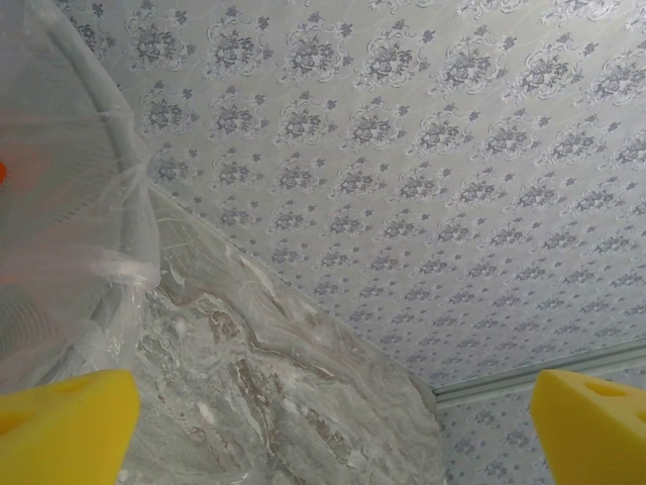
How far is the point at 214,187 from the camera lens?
1.908 feet

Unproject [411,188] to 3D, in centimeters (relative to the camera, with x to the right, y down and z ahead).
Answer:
(11.9, -7.8, 56.8)

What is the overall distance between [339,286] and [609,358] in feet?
2.081

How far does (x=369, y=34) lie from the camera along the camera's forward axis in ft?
1.373

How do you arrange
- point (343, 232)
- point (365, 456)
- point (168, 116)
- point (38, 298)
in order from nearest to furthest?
point (38, 298), point (168, 116), point (343, 232), point (365, 456)

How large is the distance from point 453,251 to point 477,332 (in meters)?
0.286

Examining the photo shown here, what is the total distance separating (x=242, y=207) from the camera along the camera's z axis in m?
0.611

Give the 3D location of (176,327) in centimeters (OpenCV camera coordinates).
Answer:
(-19.4, 10.8, 50.4)

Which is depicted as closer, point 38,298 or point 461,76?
point 38,298

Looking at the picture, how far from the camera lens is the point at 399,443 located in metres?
0.803

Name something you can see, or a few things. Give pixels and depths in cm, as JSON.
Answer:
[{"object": "bin liner", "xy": [60, 202], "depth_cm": 18.8}]

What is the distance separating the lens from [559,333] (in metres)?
0.841

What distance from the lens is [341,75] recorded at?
17.77 inches

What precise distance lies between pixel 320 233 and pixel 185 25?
34.4cm

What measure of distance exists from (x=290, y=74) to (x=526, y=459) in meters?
0.935

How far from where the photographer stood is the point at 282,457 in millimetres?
555

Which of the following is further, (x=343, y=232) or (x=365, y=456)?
(x=365, y=456)

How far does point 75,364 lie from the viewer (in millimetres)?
139
